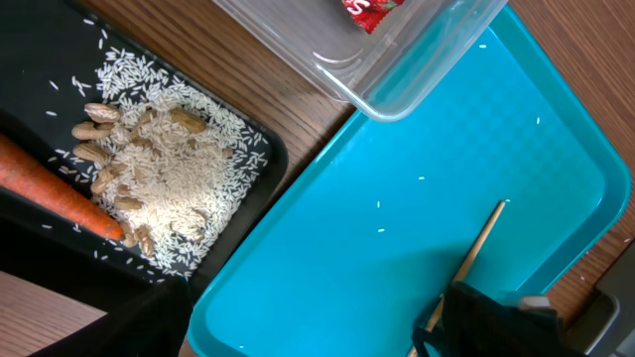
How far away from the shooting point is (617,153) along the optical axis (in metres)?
0.33

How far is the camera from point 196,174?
25.9cm

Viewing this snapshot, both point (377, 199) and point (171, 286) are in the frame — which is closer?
point (171, 286)

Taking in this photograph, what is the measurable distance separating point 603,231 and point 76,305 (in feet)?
1.74

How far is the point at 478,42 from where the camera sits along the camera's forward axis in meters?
0.28

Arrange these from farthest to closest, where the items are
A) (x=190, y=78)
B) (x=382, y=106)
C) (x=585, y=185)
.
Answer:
(x=585, y=185), (x=190, y=78), (x=382, y=106)

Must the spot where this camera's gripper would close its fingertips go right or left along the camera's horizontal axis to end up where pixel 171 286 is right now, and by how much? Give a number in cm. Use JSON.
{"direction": "left", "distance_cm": 3.8}

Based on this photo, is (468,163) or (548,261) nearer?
(468,163)

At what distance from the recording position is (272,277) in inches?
12.04

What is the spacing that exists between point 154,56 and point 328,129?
0.15 meters

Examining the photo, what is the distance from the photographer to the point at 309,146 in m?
0.28

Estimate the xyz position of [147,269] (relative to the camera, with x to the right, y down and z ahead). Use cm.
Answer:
(-15.0, 7.9, 28.0)

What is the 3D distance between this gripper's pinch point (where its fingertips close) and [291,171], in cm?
19.6

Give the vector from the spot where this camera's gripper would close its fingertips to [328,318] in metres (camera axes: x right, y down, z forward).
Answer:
(0.011, 0.110, 0.235)

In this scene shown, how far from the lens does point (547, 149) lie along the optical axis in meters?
0.32

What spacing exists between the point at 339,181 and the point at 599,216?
0.984 ft

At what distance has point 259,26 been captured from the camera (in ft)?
0.81

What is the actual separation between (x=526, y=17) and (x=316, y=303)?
333 millimetres

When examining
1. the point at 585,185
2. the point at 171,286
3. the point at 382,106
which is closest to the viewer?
the point at 171,286

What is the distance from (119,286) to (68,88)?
163mm

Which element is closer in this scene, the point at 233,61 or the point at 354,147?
the point at 233,61

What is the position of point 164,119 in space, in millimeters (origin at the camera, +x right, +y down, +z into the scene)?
(-117, -45, 244)

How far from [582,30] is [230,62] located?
1.072 ft

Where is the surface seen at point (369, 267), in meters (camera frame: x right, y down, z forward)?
(0.051, 0.088, 0.322)

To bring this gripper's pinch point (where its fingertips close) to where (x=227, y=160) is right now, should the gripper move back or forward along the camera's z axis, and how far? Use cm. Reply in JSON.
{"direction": "forward", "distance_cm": 17.3}

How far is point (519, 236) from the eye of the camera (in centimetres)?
34.8

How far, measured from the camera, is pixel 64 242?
262 mm
